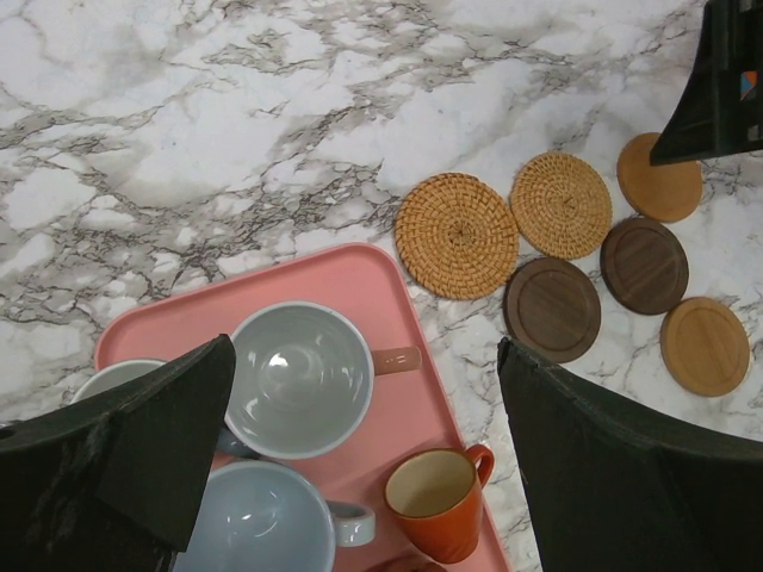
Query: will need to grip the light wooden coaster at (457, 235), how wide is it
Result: 4.1 inches
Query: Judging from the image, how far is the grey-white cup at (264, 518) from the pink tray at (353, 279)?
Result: 6.9 inches
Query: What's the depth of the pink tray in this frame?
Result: 14.2 inches
